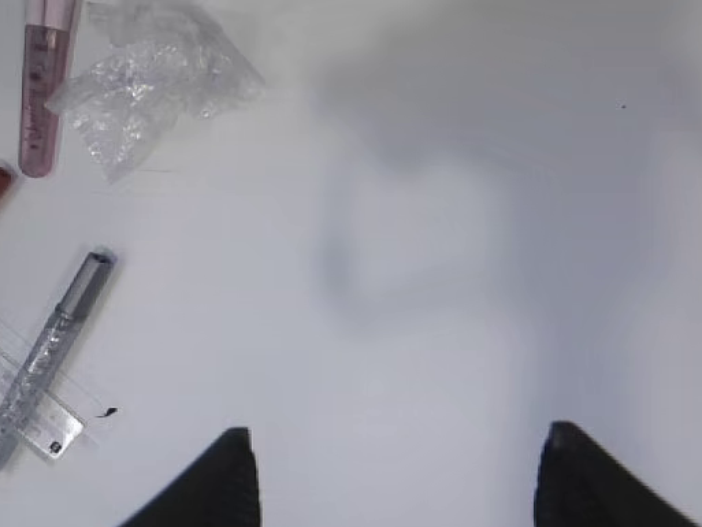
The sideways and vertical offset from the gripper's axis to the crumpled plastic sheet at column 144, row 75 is one hundred eleven millimetres left and thirty-nine millimetres up.
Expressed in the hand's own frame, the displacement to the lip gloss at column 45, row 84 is one hundred fifty-seven millimetres left, thirty-five millimetres up and two hundred thirty-five millimetres forward.
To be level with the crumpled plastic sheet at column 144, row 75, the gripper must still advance two hundred thirty-four millimetres.
